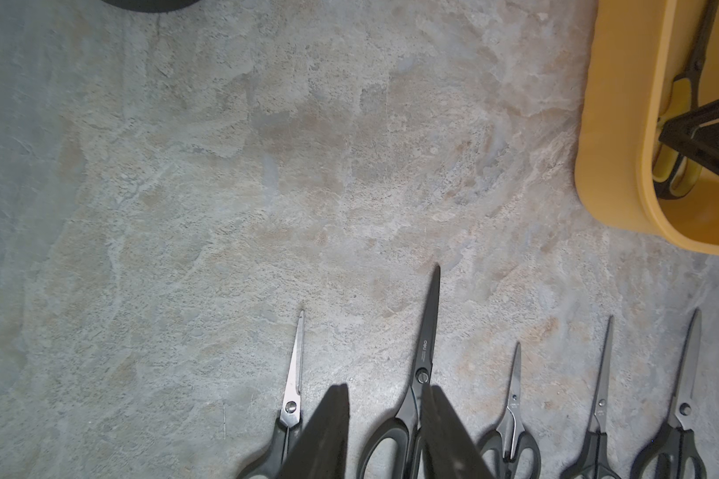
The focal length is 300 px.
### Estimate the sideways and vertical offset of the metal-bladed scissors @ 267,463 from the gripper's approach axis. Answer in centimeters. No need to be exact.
left 8 centimeters; down 14 centimeters

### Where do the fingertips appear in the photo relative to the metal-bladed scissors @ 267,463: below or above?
above

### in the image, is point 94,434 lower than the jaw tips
yes

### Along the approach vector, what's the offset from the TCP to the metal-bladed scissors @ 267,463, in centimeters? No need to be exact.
5 centimeters

